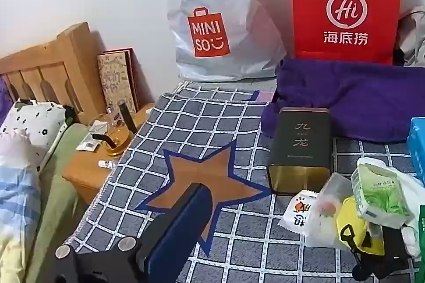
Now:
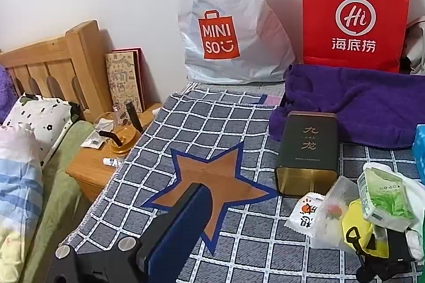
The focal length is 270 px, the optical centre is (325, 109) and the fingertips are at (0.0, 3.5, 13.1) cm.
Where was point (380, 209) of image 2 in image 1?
[374, 206]
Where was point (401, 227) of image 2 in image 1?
[396, 224]
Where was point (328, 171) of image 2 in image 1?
[321, 168]
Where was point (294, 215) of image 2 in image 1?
[288, 213]
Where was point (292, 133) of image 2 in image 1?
[284, 130]
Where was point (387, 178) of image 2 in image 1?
[382, 173]
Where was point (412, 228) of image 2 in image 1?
[408, 225]
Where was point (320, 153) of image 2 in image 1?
[312, 149]
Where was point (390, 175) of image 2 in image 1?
[384, 170]
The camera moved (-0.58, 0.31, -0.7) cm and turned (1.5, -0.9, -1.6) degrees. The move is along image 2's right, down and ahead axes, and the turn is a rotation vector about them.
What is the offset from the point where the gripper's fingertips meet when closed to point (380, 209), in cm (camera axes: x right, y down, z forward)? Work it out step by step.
Match in image 1: (374, 206)
Lens distortion: small
Without the rotation = (374, 206) rotated by (-1.5, 0.9, 1.6) degrees = (376, 216)
Shift in y = 216 - 209 = 7 px, too small to triangulate
Estimated depth: about 25.3 cm
Right of the camera: about 5.5 cm
Down from the camera: about 10.0 cm
Offset = (right, down, depth) - fingertips = (5.5, 10.0, 25.3) - (0.0, 3.5, 13.1) = (5.5, 6.5, 12.2) cm
Between the fingers? no
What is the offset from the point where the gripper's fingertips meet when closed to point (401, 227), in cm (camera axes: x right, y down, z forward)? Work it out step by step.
Match in image 1: (396, 224)
Lens distortion: too large to triangulate
Estimated depth: about 26.0 cm
Right of the camera: about 8.1 cm
Down from the camera: about 12.6 cm
Offset = (right, down, depth) - fingertips = (8.1, 12.6, 26.0) - (0.0, 3.5, 13.1) = (8.1, 9.1, 12.9) cm
Between the fingers? no
